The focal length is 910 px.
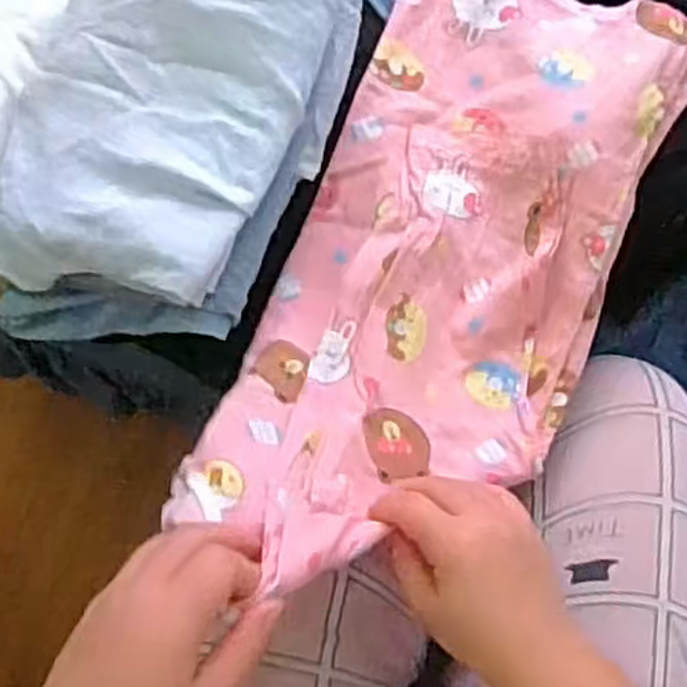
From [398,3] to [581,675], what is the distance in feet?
1.533

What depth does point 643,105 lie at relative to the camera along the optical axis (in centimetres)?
61.4

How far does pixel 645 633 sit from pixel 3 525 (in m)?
0.889

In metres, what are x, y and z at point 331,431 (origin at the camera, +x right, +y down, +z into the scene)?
(-0.007, 0.055, 0.549)

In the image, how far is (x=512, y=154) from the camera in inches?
24.47

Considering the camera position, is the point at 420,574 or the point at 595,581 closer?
the point at 420,574

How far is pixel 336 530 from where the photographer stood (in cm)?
49.3

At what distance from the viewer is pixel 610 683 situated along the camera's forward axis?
45.0 cm

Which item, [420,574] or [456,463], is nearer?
[420,574]

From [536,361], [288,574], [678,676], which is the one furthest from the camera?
[536,361]

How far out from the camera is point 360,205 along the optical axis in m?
0.628

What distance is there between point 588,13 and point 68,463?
0.833 m

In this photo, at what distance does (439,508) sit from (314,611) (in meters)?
0.116

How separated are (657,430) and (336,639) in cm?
26.1

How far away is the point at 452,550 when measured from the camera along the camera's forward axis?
478mm

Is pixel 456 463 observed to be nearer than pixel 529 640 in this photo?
No

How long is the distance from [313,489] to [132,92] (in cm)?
26.6

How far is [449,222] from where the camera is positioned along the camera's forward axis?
0.618 metres

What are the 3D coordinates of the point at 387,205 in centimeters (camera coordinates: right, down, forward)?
(3.1, -8.9, 61.9)

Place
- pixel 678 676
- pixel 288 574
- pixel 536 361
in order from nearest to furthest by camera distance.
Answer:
1. pixel 288 574
2. pixel 678 676
3. pixel 536 361

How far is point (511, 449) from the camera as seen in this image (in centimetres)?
58.4

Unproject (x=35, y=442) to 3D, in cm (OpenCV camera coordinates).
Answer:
(-39.3, 13.2, 118.5)

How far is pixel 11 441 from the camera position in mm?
1187
